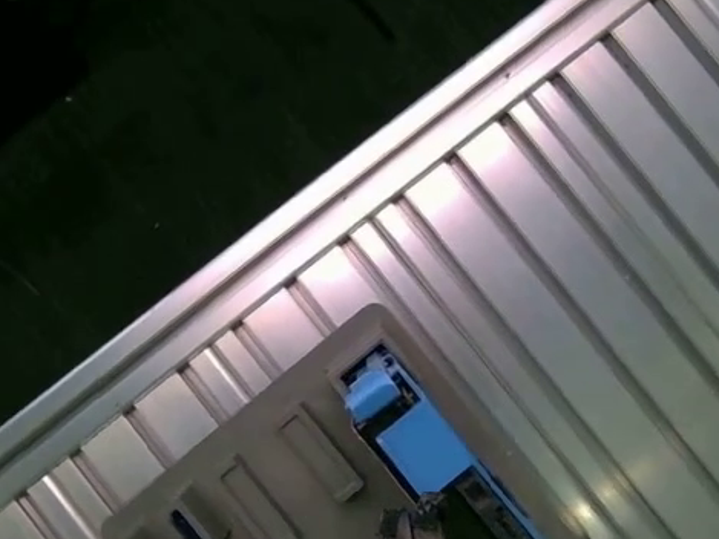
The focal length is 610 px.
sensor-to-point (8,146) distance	117 cm
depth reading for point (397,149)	36 cm
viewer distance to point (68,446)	35 cm
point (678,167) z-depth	35 cm
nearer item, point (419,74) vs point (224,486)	point (224,486)
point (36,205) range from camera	116 cm
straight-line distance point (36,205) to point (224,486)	102 cm
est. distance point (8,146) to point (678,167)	120 cm
